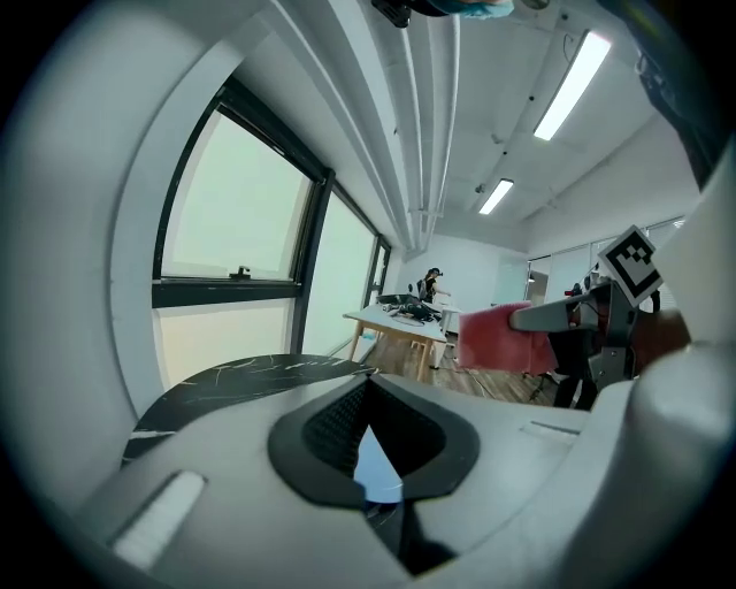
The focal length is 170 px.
### Is the distance from the camera to the person at pixel x=434, y=282 greater than the distance to pixel x=296, y=151?
yep

### Which one is farther, camera-wise: the black marbled table at pixel x=247, y=374 or pixel x=383, y=347? Tell me briefly.
Probably pixel x=383, y=347.

### Which is nearer to us in this shot, the pink cloth at pixel x=497, y=342 or the desk at pixel x=397, y=323? Tell me briefly.
The pink cloth is closest.

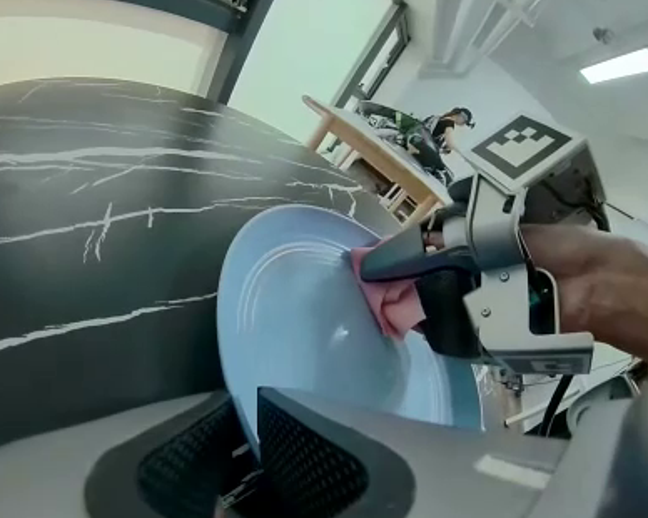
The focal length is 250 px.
### Is the distance from the camera to the cloth at pixel x=391, y=301 greater than the distance to pixel x=369, y=380?
yep

### Which is nearer to us in this shot, pixel x=364, y=251 or pixel x=25, y=325? Tell me briefly.
Pixel x=25, y=325 is closest.

